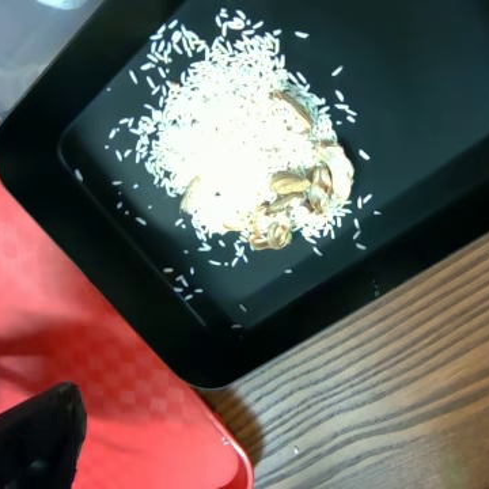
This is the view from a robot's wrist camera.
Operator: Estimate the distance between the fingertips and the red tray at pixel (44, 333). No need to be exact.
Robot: 290 millimeters
